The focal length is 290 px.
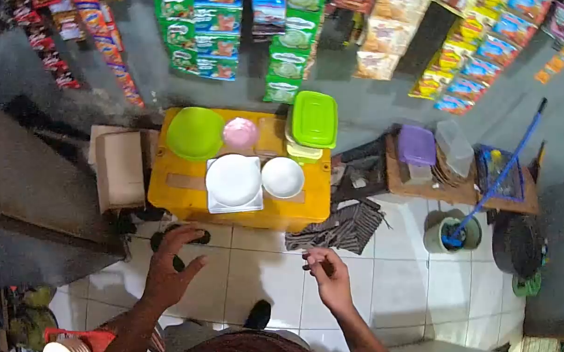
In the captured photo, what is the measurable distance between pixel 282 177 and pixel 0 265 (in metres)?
1.57

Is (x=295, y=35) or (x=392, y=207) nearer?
(x=295, y=35)

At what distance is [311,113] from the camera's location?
97.0cm

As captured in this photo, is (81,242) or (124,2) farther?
(81,242)

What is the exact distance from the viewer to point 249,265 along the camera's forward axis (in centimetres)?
146.0

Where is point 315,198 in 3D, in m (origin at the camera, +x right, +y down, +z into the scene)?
(0.134, 0.089, 1.133)

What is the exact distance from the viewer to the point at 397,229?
1638mm

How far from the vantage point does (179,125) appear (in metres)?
1.13

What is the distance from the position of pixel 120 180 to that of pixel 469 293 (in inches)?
91.68

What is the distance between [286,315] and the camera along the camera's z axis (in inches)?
55.48

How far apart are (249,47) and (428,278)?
1.62 meters

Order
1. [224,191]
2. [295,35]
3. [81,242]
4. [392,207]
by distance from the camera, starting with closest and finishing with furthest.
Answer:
[295,35]
[224,191]
[81,242]
[392,207]

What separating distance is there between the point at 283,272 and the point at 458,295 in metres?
1.25

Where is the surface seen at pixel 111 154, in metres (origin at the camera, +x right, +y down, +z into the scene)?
(-0.854, -0.129, 1.266)

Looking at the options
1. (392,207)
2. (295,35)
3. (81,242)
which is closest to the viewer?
(295,35)

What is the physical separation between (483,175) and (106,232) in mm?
2003

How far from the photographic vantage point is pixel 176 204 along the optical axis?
3.525 ft

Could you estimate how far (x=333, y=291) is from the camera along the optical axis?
0.49 m

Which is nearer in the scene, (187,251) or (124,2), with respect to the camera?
(124,2)

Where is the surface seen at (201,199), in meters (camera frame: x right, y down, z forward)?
(-0.312, 0.089, 1.079)

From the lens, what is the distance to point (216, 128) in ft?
3.76

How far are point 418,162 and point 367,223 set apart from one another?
0.60 m

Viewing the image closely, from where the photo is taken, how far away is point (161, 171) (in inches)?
42.88
